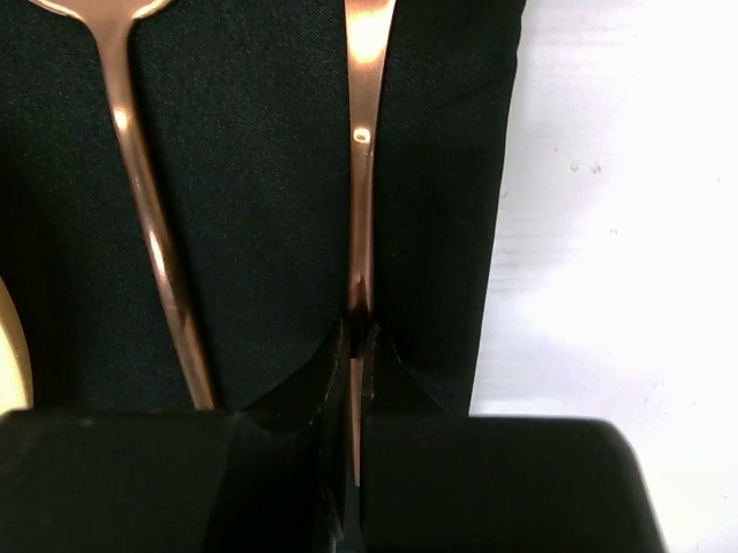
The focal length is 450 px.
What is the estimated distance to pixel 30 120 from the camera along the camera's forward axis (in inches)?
4.33

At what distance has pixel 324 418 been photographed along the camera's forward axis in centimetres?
7.1

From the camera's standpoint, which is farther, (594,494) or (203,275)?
(203,275)

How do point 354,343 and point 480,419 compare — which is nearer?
point 480,419

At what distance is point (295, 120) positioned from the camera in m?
0.114

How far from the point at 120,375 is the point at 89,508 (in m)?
0.141

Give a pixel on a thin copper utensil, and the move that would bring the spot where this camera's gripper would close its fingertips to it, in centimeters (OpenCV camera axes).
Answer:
[359, 172], offset (0.0, -4.6, -2.7)

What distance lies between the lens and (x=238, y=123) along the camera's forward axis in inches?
4.46

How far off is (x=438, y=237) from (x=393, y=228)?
0.55 inches

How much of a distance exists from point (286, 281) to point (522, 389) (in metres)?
0.105

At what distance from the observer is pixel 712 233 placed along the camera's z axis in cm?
15.2

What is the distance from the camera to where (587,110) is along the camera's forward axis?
0.127m

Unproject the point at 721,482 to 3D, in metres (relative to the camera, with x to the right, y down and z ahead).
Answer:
(0.173, 0.106, 0.226)

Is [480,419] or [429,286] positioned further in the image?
[429,286]

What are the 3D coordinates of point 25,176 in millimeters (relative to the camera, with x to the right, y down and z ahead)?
(-92, -25, 117)

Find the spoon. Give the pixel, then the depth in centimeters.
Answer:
[138, 196], 11.9 centimeters

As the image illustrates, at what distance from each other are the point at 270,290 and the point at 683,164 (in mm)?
133

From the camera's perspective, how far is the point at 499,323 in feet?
0.528

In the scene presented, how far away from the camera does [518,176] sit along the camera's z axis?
13.4 centimetres
